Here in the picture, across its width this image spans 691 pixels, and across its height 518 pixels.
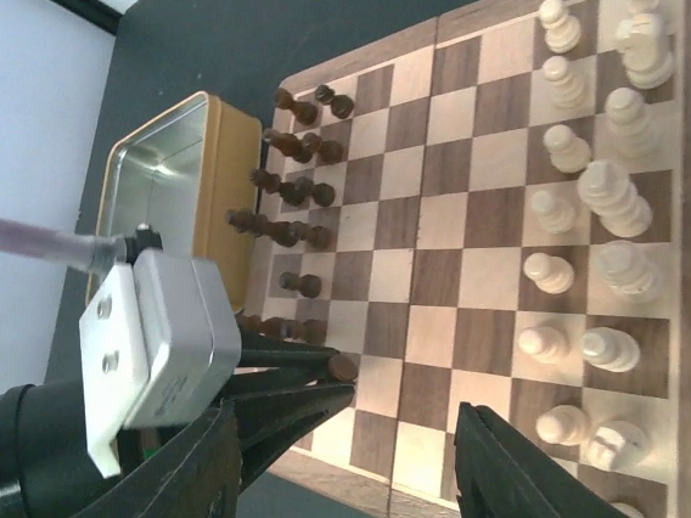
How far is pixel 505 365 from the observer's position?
220mm

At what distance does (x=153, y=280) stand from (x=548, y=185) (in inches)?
7.07

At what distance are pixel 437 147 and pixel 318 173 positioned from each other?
3.61 inches

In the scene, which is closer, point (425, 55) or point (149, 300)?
point (149, 300)

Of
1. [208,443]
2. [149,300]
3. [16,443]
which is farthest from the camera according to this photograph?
[16,443]

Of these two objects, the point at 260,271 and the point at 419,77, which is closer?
the point at 419,77

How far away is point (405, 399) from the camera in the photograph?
0.249 m

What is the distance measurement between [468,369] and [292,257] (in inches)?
5.77

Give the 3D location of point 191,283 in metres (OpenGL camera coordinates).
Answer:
(-0.047, -0.008, -0.143)

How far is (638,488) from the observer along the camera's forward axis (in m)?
0.180

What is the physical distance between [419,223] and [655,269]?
0.115 metres

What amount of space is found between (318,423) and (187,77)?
0.457 metres

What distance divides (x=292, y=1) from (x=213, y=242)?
23.9 centimetres

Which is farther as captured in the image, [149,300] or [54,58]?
[54,58]

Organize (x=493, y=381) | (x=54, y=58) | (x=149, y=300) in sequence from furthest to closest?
1. (x=54, y=58)
2. (x=493, y=381)
3. (x=149, y=300)

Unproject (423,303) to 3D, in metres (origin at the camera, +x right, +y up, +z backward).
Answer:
(0.042, -0.024, -0.254)

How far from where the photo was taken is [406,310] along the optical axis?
0.851 feet

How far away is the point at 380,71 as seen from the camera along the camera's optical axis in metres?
0.309

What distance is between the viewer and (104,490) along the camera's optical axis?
0.168 m

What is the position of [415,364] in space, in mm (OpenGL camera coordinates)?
(37, -55, -249)

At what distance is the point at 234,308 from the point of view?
1.233 ft

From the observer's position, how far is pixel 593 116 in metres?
0.218

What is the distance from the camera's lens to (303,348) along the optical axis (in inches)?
8.77
